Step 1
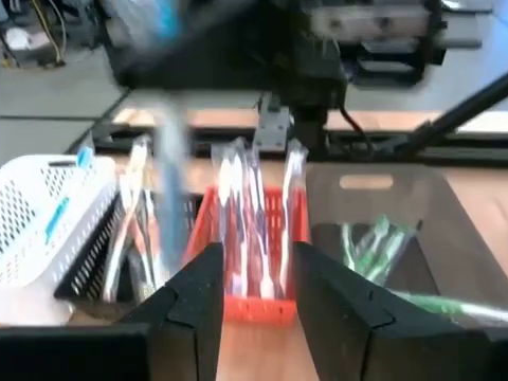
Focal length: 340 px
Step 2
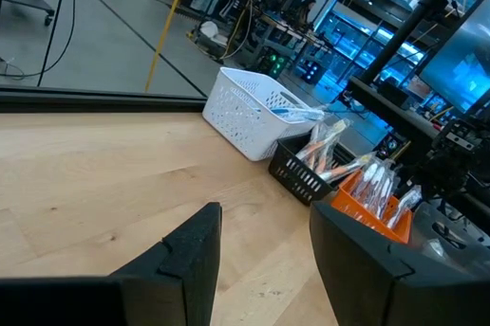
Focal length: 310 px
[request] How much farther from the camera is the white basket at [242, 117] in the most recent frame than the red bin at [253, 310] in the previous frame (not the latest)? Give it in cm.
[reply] 16.7 centimetres
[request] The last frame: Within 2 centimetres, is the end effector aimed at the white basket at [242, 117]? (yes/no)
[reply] no
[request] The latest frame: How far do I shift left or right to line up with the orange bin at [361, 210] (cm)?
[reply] 16.1 centimetres to the right
